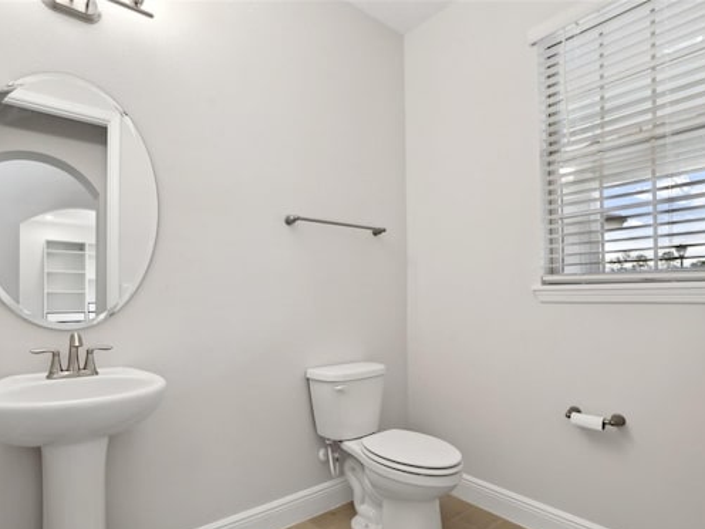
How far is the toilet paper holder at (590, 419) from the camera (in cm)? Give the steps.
Opposite edges: (564, 413), (625, 424)
Actual size ~ 23.1 cm
Apparent size = sqrt((625 - 564)**2 + (424 - 413)**2) = 62 px
Focal length ~ 420 px
Depth = focal length * actual size / apparent size = 420 * 23.1 / 62 = 156.5 cm
